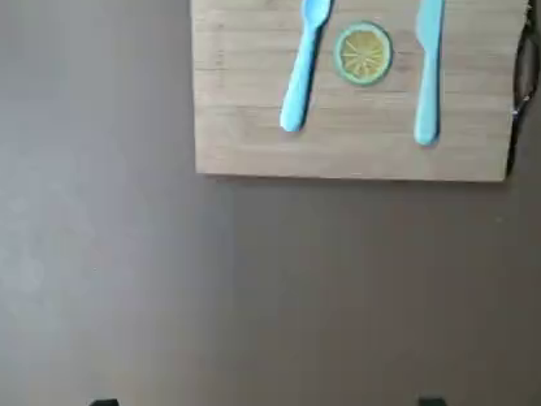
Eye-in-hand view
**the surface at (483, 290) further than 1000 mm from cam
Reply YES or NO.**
NO.

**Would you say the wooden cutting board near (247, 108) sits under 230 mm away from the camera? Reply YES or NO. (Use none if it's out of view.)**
NO.

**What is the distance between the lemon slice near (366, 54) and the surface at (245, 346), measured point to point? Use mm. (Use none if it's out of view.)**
363

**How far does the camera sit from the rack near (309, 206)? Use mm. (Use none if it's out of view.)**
none

